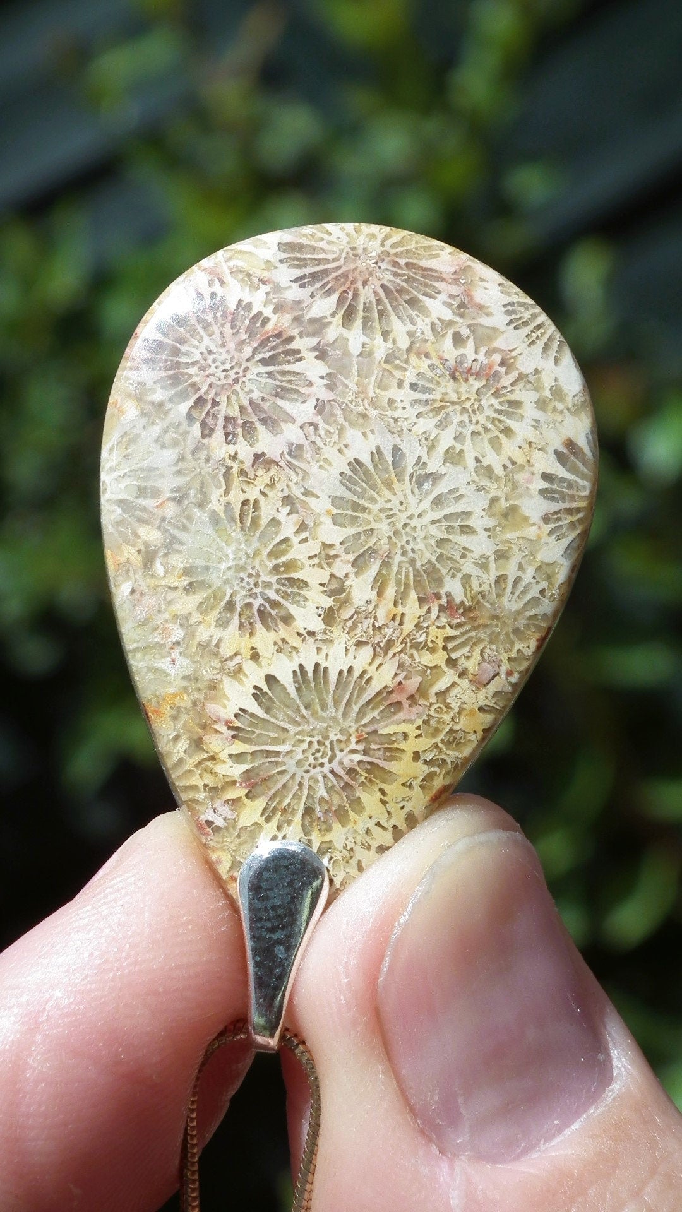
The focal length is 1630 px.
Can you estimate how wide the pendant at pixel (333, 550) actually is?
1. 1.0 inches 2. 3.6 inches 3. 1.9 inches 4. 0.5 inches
1

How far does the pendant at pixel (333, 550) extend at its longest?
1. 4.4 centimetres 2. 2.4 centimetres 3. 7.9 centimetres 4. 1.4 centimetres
1

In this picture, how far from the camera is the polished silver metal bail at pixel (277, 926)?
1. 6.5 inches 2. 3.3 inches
2

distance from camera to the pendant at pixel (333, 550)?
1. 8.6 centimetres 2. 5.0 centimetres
1

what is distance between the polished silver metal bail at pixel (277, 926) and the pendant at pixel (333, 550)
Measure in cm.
2.0 centimetres

